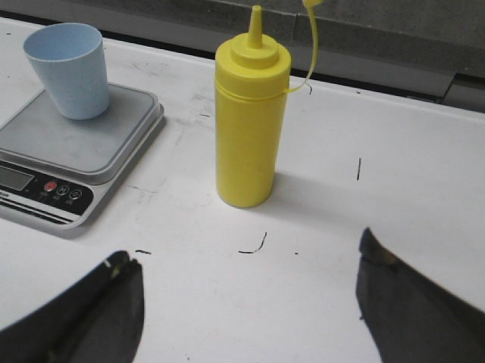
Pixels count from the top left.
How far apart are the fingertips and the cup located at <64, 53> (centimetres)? Something like 39 cm.
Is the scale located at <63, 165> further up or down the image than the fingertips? In the image, the scale located at <63, 165> appears further up.
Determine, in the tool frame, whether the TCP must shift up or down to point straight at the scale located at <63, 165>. You'd move down.
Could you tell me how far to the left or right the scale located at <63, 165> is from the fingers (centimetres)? It comes to 18 cm to the left.
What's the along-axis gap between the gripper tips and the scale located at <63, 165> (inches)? 10 in along the approach axis.
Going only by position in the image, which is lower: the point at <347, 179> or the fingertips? In the image, the fingertips appear lower than the point at <347, 179>.
